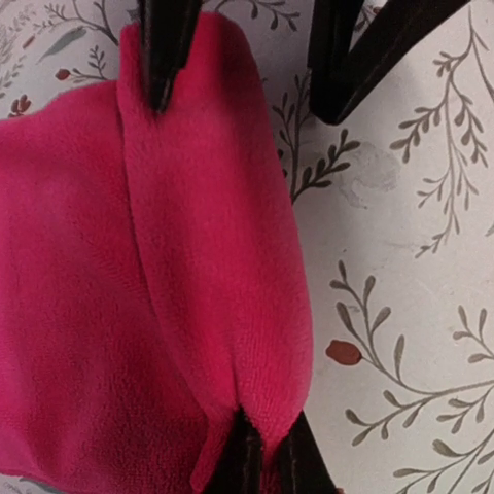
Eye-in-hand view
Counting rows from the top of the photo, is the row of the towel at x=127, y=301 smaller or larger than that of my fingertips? Smaller
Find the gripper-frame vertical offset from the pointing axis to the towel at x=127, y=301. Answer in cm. Up: 2.9 cm
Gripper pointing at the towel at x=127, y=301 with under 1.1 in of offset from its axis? No
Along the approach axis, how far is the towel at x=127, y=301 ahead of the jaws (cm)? About 1.9 cm
